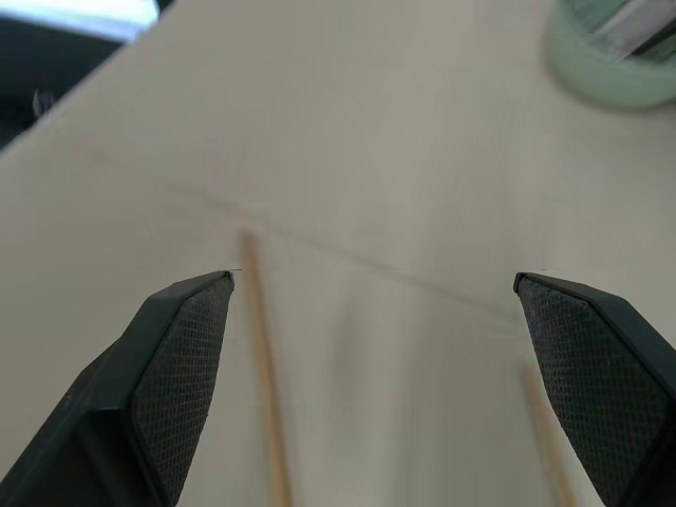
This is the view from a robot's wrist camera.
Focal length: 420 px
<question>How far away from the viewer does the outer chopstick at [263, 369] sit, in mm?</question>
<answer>212mm</answer>
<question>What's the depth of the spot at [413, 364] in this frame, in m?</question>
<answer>0.219m</answer>
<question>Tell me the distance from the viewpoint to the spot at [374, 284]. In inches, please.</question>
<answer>9.5in</answer>
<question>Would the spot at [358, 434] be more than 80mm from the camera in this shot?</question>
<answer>Yes</answer>
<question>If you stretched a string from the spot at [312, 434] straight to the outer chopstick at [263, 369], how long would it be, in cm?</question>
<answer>4.0cm</answer>
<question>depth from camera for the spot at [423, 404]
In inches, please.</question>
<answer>8.2in</answer>
